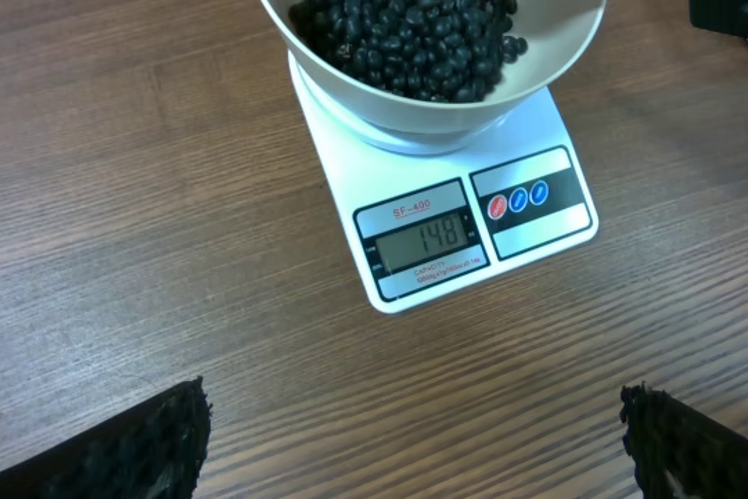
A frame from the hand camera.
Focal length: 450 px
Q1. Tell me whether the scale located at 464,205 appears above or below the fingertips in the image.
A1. above

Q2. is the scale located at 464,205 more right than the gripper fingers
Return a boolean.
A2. true

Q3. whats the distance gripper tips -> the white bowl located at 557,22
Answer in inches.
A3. 8.9 inches

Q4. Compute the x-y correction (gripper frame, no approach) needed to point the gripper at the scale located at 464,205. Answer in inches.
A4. right 0.9 inches, down 0.8 inches

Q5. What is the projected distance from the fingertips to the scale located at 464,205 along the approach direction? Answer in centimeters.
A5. 18.1 centimeters

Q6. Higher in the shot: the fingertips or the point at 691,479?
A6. the fingertips

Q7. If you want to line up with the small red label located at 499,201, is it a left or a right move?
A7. right

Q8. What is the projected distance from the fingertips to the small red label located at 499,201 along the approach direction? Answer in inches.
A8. 7.3 inches

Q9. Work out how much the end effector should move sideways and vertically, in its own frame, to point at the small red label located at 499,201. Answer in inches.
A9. right 1.7 inches, down 0.8 inches

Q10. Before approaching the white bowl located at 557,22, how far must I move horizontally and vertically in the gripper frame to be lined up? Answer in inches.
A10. right 2.8 inches, up 3.0 inches

